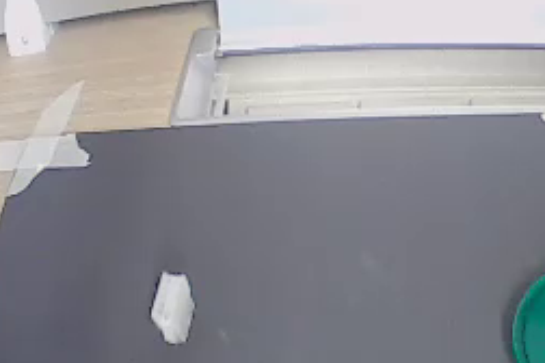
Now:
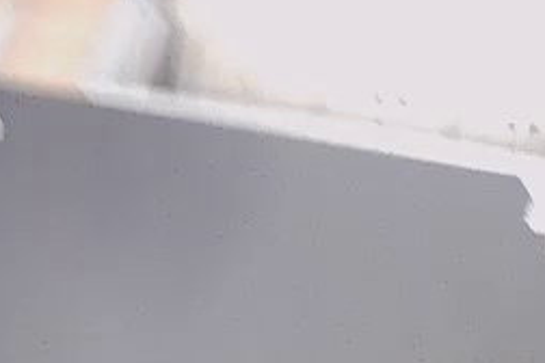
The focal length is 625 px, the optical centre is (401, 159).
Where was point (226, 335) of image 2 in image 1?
[343, 256]
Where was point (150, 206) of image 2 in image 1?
[253, 181]
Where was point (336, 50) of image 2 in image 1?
[369, 74]
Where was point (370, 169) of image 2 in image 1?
[425, 127]
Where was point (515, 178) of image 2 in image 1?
[536, 114]
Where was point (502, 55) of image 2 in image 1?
[495, 56]
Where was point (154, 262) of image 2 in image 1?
[267, 218]
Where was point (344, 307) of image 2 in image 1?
[436, 216]
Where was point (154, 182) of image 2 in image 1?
[253, 165]
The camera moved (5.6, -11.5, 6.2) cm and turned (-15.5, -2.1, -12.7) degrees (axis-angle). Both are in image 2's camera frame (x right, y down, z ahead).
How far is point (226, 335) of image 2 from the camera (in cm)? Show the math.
Same point in image 1: (343, 256)
Lens distortion: too large to triangulate
Depth by eye ≈ 24.2 cm
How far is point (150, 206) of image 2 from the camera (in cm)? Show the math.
Same point in image 1: (253, 181)
Lens distortion: too large to triangulate
Depth by eye ≈ 26.1 cm
